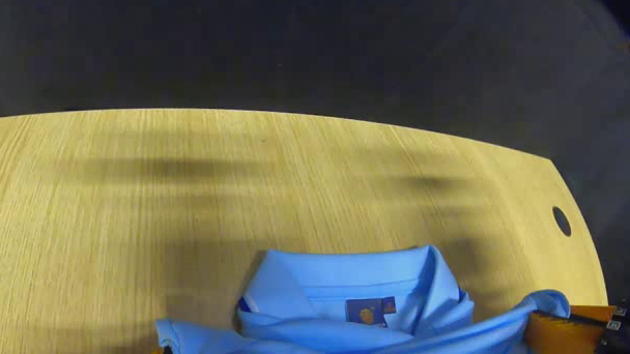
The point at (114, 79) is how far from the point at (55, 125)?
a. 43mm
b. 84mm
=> b.
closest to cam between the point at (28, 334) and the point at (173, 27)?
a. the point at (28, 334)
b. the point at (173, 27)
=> a.
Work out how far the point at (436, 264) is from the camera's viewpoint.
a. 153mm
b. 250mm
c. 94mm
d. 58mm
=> b.
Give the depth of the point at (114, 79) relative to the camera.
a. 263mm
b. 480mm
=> a.
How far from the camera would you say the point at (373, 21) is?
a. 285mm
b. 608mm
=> a.
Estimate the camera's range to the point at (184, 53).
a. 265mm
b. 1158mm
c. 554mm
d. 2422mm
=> a.
